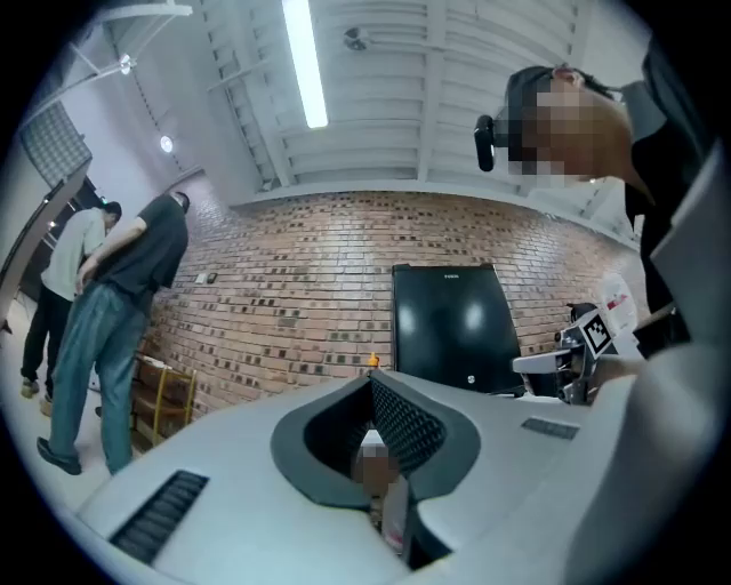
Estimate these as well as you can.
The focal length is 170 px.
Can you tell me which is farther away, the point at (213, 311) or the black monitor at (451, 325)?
point at (213, 311)
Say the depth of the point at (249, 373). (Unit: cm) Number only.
78.6
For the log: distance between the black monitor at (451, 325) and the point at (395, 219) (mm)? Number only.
1087
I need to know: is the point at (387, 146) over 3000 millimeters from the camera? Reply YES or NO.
NO
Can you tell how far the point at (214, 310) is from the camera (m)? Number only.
0.976
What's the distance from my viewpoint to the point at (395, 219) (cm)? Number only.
133.7
